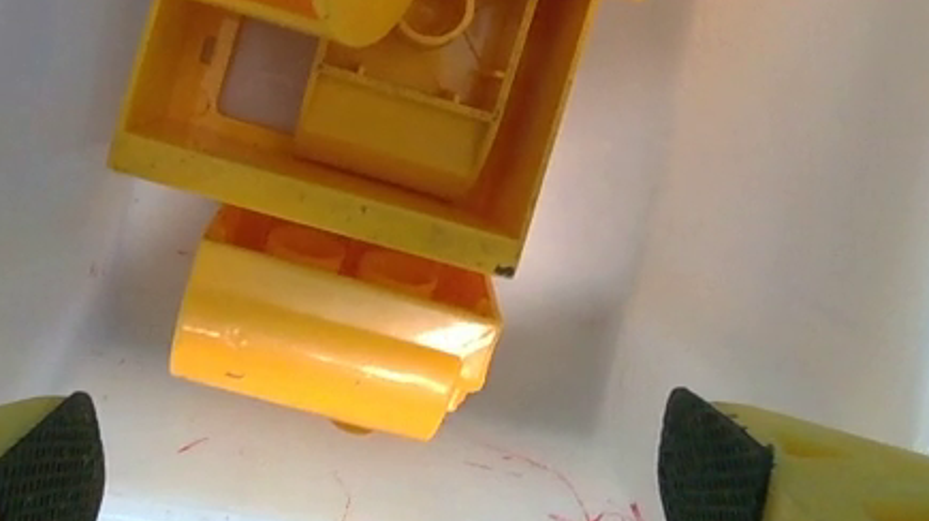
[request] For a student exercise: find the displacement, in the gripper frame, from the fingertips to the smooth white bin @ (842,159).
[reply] 5.7 centimeters right, then 2.3 centimeters up, then 2.5 centimeters forward
